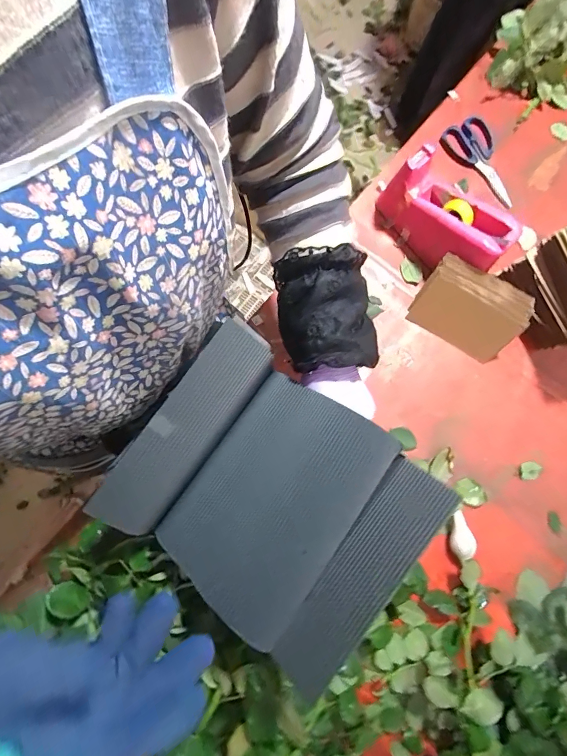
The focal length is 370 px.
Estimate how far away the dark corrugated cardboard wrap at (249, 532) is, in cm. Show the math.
Edge pixels: (150, 418), (387, 603)
Actual size ≈ 28.2 cm
Size in the image = √((387 − 150)² + (603 − 418)²) = 301 px
Depth = focal length × actual size / size in the image = 370 × 28.2 / 301 = 34.7 cm
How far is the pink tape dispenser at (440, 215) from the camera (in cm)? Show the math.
Edge pixels: (395, 175), (493, 264)
Actual size ≈ 19.6 cm
Size in the image = √((493 − 395)² + (264 − 175)²) = 132 px
Depth = focal length × actual size / size in the image = 370 × 19.6 / 132 = 54.9 cm
